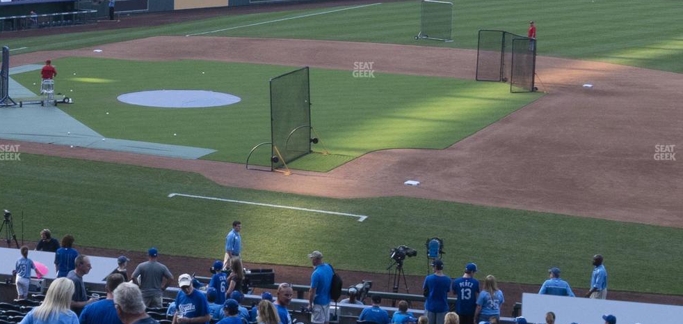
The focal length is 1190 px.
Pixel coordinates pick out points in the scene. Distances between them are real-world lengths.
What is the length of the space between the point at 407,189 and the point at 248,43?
25038mm

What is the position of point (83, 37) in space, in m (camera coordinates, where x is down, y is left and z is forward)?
(-5.49, 11.48, 51.73)

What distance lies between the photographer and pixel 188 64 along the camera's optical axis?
4498cm

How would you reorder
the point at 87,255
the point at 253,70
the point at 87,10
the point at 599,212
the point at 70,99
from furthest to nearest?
the point at 87,10 > the point at 253,70 > the point at 70,99 > the point at 599,212 > the point at 87,255

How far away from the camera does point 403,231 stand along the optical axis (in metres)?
24.0

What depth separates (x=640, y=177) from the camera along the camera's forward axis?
29076 millimetres

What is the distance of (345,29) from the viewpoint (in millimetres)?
55911

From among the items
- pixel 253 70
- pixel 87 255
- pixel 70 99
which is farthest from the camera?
pixel 253 70

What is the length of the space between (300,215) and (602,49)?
94.4ft

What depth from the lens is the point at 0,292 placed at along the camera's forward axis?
1781 cm

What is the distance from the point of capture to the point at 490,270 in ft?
72.3

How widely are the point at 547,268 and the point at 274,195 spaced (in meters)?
6.74

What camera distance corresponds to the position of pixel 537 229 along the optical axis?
80.7 ft

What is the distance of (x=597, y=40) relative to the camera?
53.6 m

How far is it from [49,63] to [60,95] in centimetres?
218

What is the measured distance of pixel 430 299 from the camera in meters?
18.1

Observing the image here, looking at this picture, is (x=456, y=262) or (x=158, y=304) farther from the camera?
(x=456, y=262)

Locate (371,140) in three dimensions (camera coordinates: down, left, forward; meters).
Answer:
(-0.59, -0.76, 32.24)

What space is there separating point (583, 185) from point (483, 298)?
11.0m

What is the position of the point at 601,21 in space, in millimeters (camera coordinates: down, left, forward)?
(-7020, -12785, 61107)

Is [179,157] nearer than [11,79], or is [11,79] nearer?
[179,157]

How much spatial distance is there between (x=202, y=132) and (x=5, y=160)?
6.13 meters

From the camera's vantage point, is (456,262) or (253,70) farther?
(253,70)
